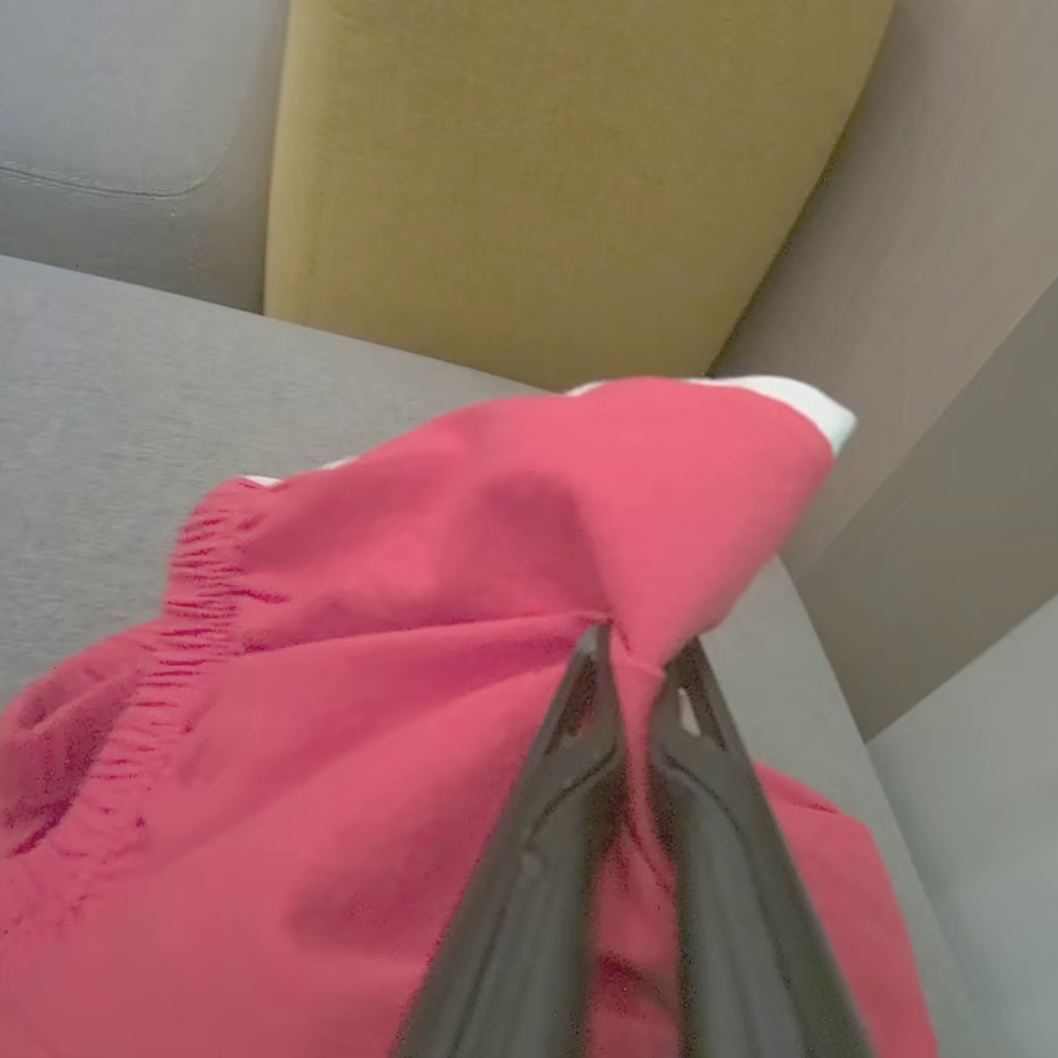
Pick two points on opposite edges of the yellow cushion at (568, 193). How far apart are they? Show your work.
Physical span ≈ 31.8 cm
Edges: (271, 193), (807, 193)
Apparent span = 807 − 271 = 536 px
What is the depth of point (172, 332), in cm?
31.0
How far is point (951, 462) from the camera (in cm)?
39.0
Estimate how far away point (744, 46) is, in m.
0.36
